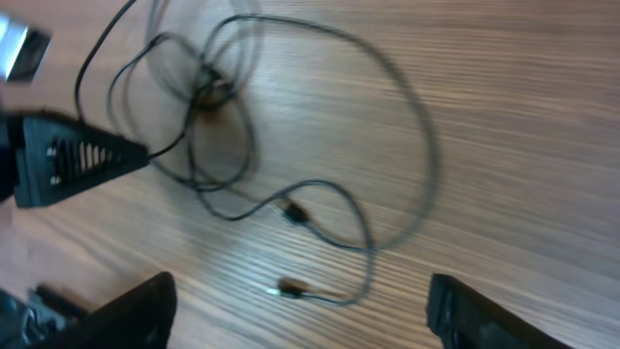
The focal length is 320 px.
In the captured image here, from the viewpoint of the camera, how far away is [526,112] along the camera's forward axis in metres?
0.202

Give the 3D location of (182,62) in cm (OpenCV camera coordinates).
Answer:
(-12.3, -11.0, 30.9)

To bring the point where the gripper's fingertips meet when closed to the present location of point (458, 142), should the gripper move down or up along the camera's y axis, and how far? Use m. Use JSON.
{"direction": "up", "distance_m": 0.057}

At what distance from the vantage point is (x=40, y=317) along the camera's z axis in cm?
49.0

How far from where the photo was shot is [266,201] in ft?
0.970

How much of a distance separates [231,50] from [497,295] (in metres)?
0.294

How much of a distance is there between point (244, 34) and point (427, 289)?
0.263m

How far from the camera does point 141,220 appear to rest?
0.373m

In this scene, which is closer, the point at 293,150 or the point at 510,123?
the point at 510,123

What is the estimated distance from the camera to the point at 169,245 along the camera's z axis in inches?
14.26

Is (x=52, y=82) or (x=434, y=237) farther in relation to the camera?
(x=52, y=82)

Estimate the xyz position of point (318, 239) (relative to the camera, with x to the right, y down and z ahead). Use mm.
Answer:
(10, 59, 281)

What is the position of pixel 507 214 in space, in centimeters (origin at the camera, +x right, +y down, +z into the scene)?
(13.9, 2.8, 21.6)

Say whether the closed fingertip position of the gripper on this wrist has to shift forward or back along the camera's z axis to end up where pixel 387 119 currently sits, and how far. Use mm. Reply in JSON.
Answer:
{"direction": "forward", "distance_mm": 144}

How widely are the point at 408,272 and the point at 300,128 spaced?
148 millimetres

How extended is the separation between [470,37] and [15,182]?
0.325m

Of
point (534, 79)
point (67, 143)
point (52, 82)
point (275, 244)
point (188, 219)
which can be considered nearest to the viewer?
point (534, 79)

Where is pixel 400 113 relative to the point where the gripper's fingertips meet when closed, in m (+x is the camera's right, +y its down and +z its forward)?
(0.070, -0.079, 0.139)

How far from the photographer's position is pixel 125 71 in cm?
34.2

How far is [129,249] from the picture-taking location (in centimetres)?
39.4

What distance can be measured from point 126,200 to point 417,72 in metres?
0.351

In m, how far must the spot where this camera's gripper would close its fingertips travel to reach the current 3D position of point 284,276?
0.219

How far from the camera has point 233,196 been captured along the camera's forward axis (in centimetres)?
31.0

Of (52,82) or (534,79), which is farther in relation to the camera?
(52,82)

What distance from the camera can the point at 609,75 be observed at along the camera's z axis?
0.600ft

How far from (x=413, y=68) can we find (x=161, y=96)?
251mm

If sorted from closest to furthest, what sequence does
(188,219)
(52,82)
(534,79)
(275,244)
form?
(534,79)
(275,244)
(188,219)
(52,82)
